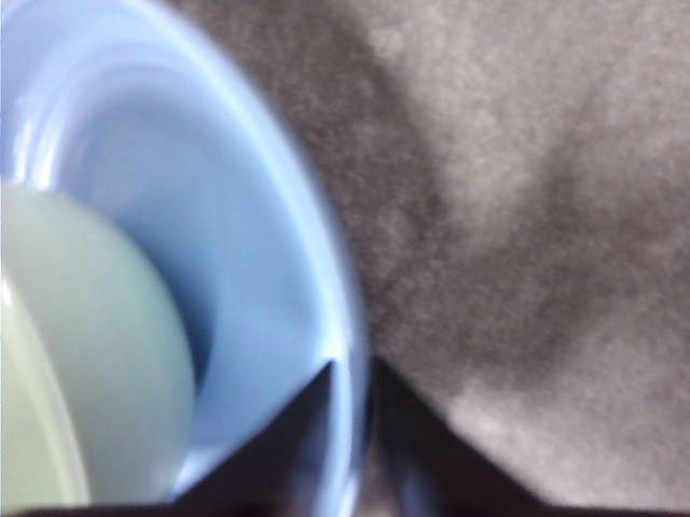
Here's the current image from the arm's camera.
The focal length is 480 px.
Prompt: Along the gripper's pointing direction, would the blue plate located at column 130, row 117 lie beyond a 1.7 cm advance? Write 1 for yes and 0 for no.
Response: 1

Prompt: Give the two-axis move, ignoring depth, that centers the gripper on the blue plate. Reply in plain English.
Response: Depth aside, aligning with the blue plate needs a move of 6 cm to the left and 6 cm up.

